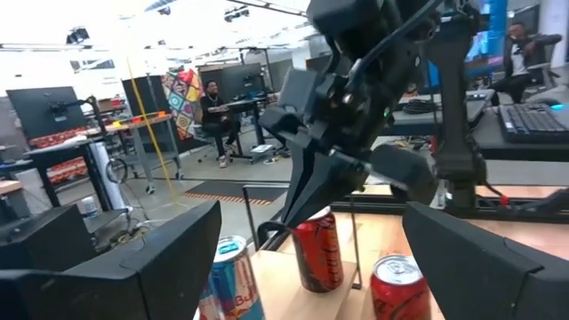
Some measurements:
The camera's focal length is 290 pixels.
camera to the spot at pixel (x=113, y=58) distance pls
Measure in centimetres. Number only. 471.0
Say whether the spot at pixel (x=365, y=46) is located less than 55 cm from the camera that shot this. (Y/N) Y
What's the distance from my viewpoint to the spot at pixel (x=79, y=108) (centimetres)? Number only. 290.3
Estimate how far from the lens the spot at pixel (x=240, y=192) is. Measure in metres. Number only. 3.380
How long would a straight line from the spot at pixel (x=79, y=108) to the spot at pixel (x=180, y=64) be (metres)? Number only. 2.691
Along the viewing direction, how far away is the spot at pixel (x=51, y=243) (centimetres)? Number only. 190.5
